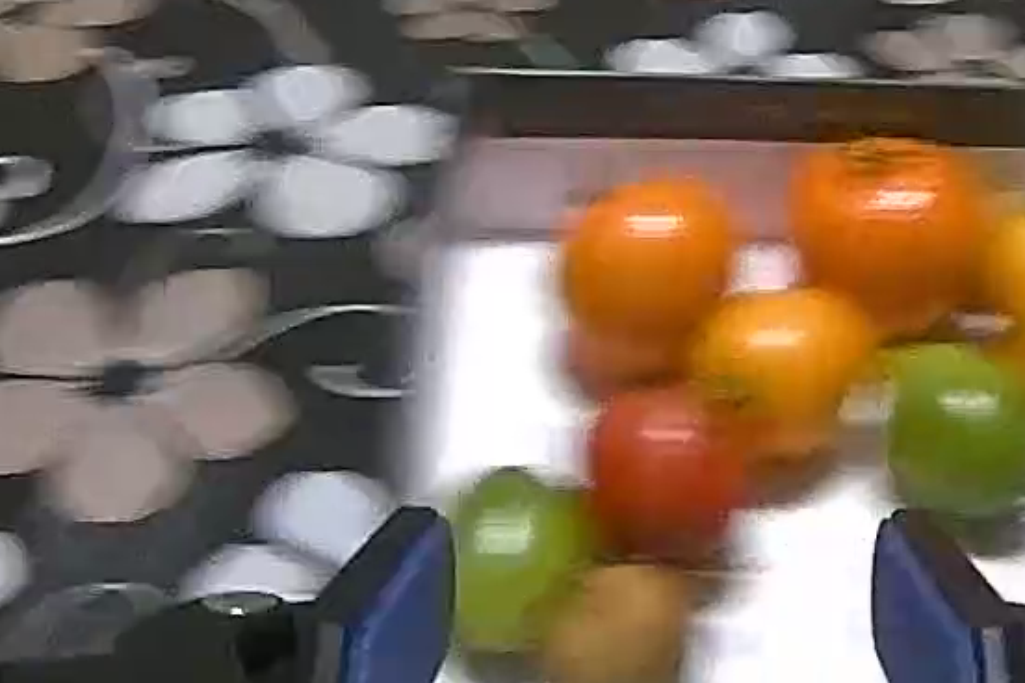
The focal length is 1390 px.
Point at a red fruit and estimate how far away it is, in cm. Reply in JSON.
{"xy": [663, 474], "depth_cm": 22.1}
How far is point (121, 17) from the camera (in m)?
0.36
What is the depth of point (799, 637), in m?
0.23
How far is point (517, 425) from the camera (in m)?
0.26
